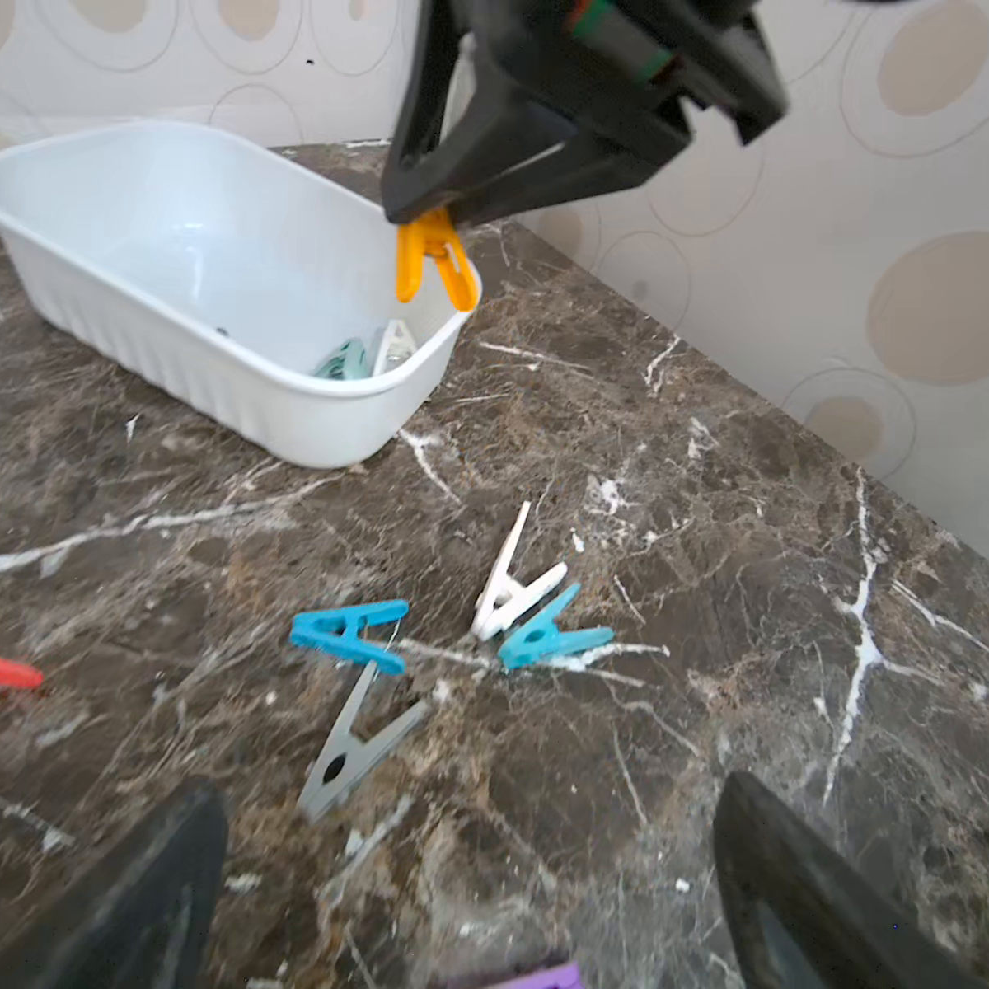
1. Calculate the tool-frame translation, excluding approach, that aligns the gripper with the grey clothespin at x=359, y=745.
3.9cm to the left, 8.0cm down
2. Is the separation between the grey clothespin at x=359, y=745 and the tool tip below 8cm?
no
